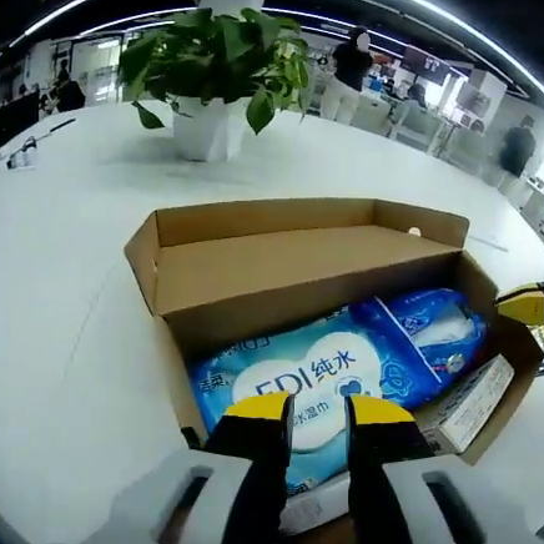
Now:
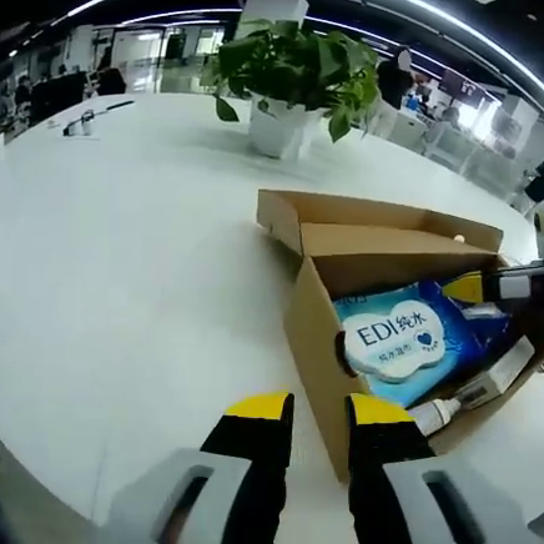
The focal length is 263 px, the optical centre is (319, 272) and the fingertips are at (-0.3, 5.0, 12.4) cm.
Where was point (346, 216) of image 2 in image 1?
[253, 224]
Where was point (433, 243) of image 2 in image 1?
[371, 251]
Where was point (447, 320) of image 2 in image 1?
[390, 353]
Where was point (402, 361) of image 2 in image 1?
[314, 426]
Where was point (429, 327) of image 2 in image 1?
[359, 370]
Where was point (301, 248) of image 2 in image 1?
[152, 303]
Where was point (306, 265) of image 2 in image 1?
[157, 325]
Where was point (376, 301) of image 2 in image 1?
[285, 342]
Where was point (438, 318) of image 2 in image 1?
[376, 353]
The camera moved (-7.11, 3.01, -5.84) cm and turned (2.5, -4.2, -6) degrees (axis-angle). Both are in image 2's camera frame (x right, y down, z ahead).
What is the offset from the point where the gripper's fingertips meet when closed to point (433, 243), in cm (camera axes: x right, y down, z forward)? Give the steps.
Same point in image 1: (371, 251)
Lens distortion: too large to triangulate
Estimated depth ~ 30.5 cm
Right of the camera ~ 14.1 cm
Down from the camera ~ -3.5 cm
From the fingertips = (right, down, depth) - fingertips = (14.1, -3.5, 30.5) - (-0.3, 5.0, 12.4) = (14.4, -8.5, 18.1) cm
Is that point where the fingertips would close? no
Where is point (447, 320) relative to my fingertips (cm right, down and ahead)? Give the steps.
Same point in image 1: (390, 353)
Lens distortion: significant, but it mostly cancels in the depth
Corrected for the turn = (390, 353) rotated by (-2.5, 4.2, 6) degrees = (402, 376)
Shift in y = 376 - 320 = 56 px
Pixels from centre = 376 - 272 = 104 px
Depth = (focal length * move down - pixels from centre * move ahead) / shift = (263 * 3.01 - 104 * (-5.84)) / 56 = (791.63 - (-607.36)) / 56 = 1398.99 / 56 = 25.0 cm
Right of the camera ~ 13.3 cm
Down from the camera ~ 5.0 cm
From the fingertips = (right, down, depth) - fingertips = (13.3, 5.0, 25.0) - (-0.3, 5.0, 12.4) = (13.6, 0.0, 12.6) cm
Is that point where the fingertips would close? no
